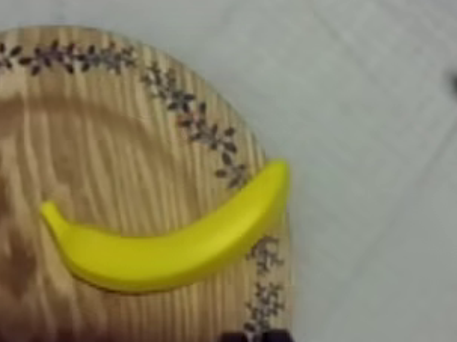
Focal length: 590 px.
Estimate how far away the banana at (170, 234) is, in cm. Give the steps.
Real span ~ 13.8 cm
Opposite edges: (60, 254), (282, 214)
Span in pixels = sqrt((282 - 60)**2 + (254 - 214)**2) = 226 px
Depth = focal length * real span / span in pixels = 590 * 13.8 / 226 = 36.0 cm
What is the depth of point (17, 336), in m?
0.34
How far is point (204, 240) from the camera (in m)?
0.34
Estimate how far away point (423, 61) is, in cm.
41.4
